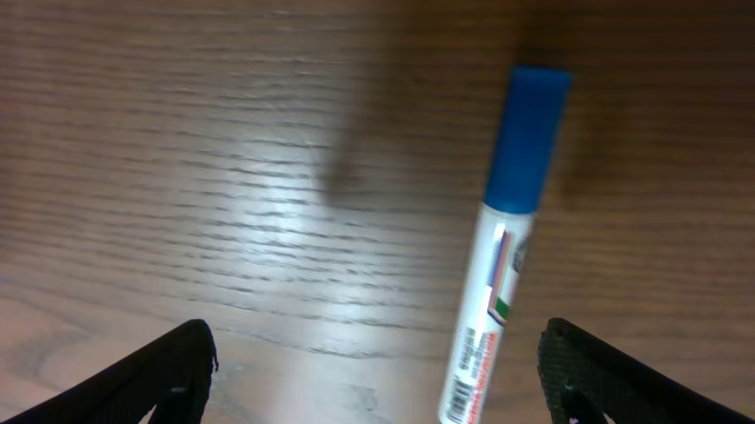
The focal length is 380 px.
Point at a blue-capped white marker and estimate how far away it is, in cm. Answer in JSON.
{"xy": [538, 86], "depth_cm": 9.6}
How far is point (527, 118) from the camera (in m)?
0.10
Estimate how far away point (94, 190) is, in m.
0.14
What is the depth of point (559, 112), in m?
0.10
